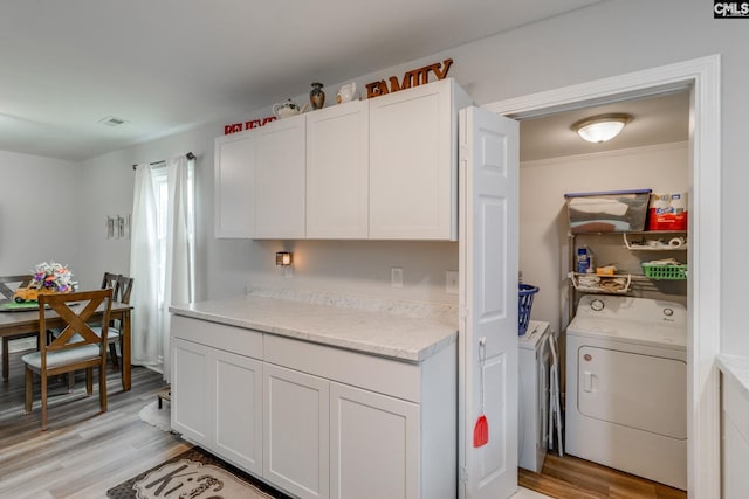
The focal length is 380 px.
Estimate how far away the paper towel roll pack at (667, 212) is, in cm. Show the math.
Opposite edges: (648, 212), (687, 212)
Real span ≈ 28.7 cm
Span in the image = 687 - 648 = 39 px
Depth = focal length · real span / span in the image = 380 · 28.7 / 39 = 279.6 cm
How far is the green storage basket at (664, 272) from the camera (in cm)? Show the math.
Opposite edges: (642, 271), (686, 272)
Real span ≈ 31.9 cm
Span in the image = √((686 - 642)² + (272 - 271)²) = 44 px
Depth = focal length · real span / span in the image = 380 · 31.9 / 44 = 275.5 cm
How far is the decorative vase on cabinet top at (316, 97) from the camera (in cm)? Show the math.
Opposite edges: (317, 81), (317, 109)
Real span ≈ 17.9 cm
Span in the image = 109 - 81 = 28 px
Depth = focal length · real span / span in the image = 380 · 17.9 / 28 = 242.9 cm
